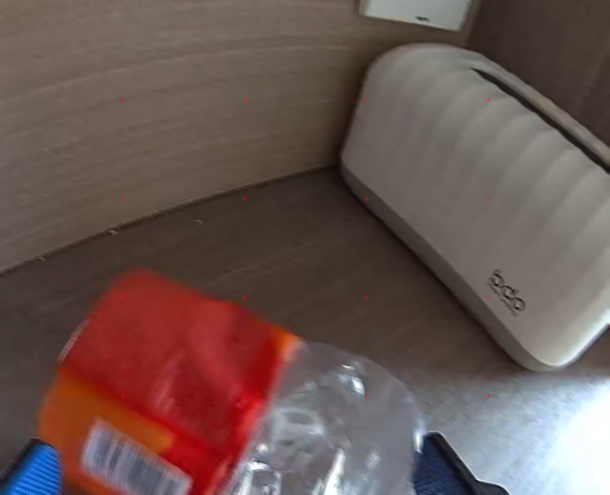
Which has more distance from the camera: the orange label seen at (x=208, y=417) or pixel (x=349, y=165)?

pixel (x=349, y=165)

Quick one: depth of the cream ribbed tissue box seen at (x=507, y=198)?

173 mm

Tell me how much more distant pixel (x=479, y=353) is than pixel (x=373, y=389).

82 mm

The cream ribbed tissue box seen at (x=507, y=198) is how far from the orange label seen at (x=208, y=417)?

148 mm

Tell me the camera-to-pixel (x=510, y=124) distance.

173 mm

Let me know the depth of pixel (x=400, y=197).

220 mm

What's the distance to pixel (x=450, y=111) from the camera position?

187 mm

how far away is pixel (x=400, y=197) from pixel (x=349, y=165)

38 mm

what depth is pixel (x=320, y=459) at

98 mm

